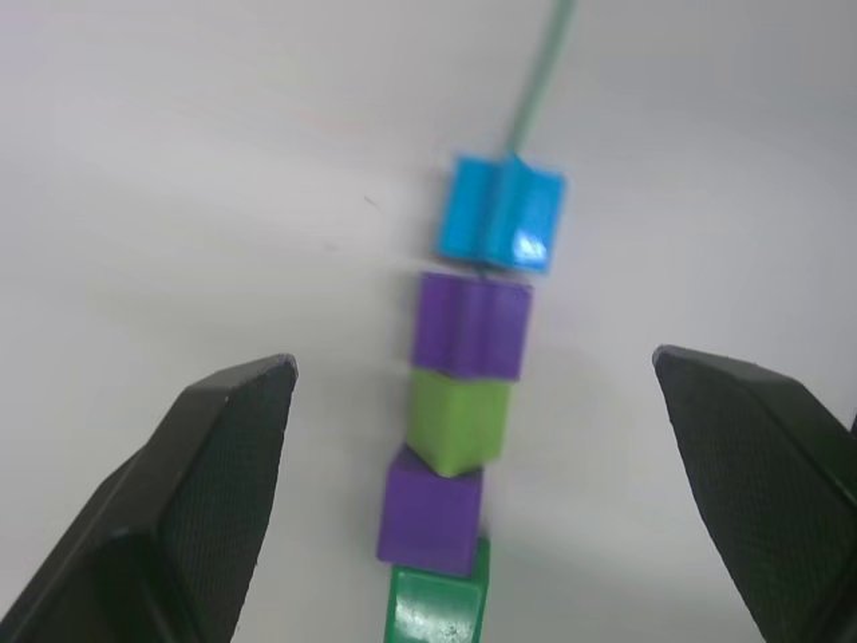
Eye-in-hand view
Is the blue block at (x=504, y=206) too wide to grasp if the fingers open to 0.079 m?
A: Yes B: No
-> B
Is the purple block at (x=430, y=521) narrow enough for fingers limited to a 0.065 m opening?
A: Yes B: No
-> A
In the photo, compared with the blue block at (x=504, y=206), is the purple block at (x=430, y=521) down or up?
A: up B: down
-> B
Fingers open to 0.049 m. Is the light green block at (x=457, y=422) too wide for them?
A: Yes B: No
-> B
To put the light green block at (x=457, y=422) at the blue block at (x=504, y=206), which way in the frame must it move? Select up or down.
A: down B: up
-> B
